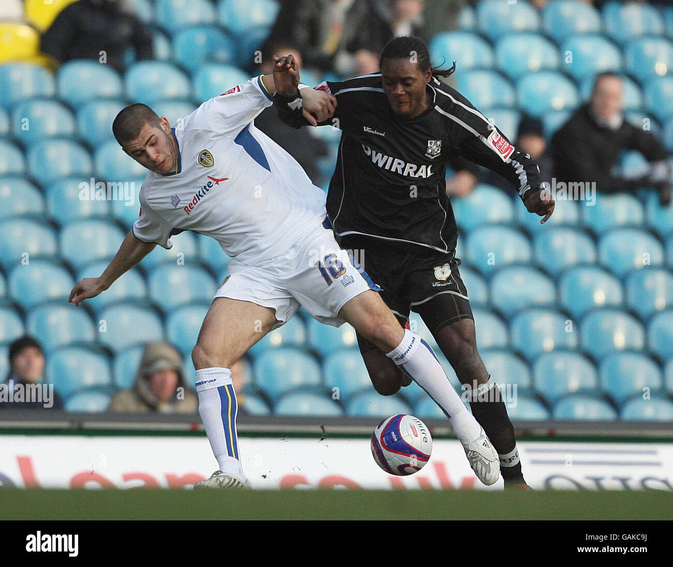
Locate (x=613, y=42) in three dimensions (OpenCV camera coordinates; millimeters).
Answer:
(2525, -2204, 17141)

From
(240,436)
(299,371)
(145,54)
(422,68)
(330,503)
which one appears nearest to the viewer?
(330,503)

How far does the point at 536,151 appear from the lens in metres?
15.2

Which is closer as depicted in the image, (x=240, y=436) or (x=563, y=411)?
(x=240, y=436)

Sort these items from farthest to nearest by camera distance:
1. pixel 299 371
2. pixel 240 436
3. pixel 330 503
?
pixel 299 371 → pixel 240 436 → pixel 330 503

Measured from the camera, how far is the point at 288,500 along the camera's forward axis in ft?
17.0

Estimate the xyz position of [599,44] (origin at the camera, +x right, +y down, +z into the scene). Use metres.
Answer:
(2.38, -2.16, 16.97)

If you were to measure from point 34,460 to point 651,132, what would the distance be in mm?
7470

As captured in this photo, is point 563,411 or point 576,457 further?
point 563,411

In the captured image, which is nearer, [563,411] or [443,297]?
[443,297]

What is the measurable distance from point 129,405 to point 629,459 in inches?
125

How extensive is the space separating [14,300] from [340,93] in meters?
6.26

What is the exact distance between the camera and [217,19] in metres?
16.3

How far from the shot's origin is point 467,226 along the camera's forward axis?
15148mm

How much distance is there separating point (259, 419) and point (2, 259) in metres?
4.05

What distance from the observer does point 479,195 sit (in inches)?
601

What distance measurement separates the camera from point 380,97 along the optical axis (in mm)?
8062

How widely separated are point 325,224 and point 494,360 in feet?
18.7

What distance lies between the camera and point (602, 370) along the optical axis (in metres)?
14.2

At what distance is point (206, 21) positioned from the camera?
16.3 metres

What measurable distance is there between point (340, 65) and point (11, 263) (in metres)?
3.28

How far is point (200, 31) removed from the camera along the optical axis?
1617cm

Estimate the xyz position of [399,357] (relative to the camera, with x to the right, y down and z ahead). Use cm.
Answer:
(26, 31, 785)
